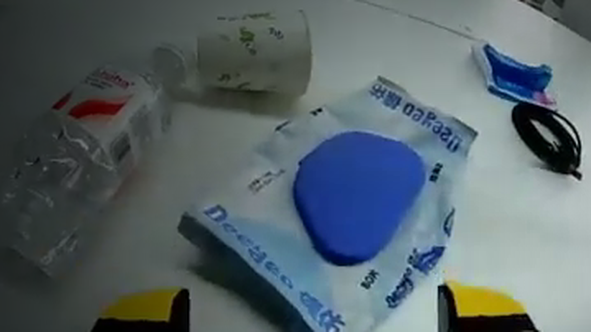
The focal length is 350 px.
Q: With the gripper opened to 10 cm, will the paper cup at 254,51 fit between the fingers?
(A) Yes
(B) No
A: A
